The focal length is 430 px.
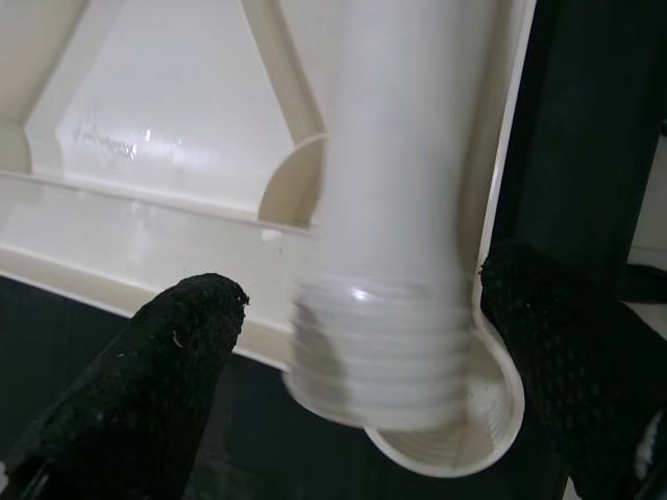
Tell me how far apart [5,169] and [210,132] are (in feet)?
0.486

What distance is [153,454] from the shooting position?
0.204 feet

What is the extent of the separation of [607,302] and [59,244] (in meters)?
0.277

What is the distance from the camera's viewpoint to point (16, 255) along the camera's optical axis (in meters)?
0.264

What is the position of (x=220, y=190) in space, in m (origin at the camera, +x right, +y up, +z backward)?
(-0.058, 0.030, -0.209)

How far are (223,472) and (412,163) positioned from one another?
214 mm

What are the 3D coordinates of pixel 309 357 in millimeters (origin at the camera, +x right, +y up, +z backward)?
(-8, -29, -114)

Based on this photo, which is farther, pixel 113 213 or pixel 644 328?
pixel 113 213

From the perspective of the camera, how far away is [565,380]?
0.069m

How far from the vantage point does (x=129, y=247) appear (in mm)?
228

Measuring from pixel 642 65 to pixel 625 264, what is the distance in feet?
0.236

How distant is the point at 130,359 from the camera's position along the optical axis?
65 mm

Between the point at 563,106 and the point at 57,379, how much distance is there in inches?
13.33

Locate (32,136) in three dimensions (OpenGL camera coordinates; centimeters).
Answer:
(-19.1, 7.1, -26.3)

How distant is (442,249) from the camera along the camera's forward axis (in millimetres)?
111

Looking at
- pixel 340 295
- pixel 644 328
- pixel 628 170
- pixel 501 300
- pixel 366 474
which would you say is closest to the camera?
pixel 644 328

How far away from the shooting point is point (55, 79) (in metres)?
0.252

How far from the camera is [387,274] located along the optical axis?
0.111m

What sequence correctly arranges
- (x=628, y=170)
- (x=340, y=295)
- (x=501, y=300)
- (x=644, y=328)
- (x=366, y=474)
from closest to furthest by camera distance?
1. (x=644, y=328)
2. (x=501, y=300)
3. (x=340, y=295)
4. (x=628, y=170)
5. (x=366, y=474)

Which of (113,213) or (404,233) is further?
(113,213)

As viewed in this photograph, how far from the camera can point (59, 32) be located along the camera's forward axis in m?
0.240

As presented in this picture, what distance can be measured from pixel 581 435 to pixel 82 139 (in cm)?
27.9

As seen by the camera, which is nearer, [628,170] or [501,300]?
[501,300]
